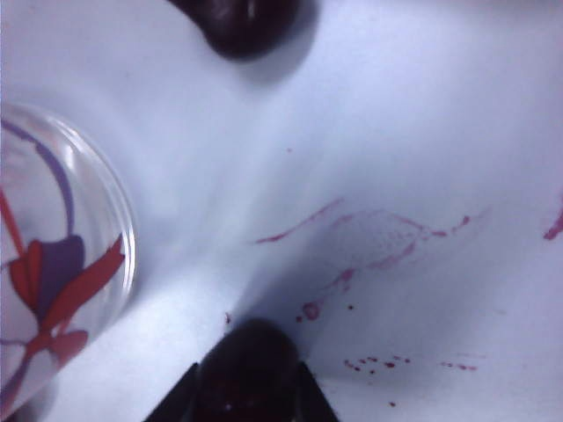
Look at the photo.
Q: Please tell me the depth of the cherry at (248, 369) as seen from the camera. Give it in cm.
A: 9
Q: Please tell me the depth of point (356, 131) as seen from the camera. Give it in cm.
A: 9
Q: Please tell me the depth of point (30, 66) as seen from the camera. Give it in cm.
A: 10
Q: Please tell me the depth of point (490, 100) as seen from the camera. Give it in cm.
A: 9
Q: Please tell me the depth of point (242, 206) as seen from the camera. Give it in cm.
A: 10
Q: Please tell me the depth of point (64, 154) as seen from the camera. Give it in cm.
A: 9
